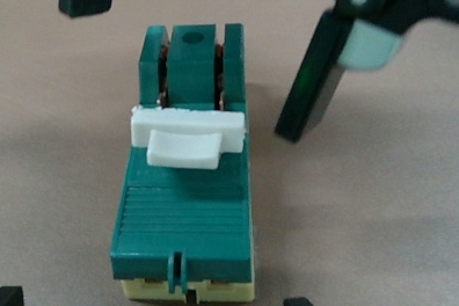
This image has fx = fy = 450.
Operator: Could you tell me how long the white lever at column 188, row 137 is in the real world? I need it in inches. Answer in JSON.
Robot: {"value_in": 1.4}
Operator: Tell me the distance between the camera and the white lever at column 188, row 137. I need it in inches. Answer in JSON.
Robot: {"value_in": 5.7}
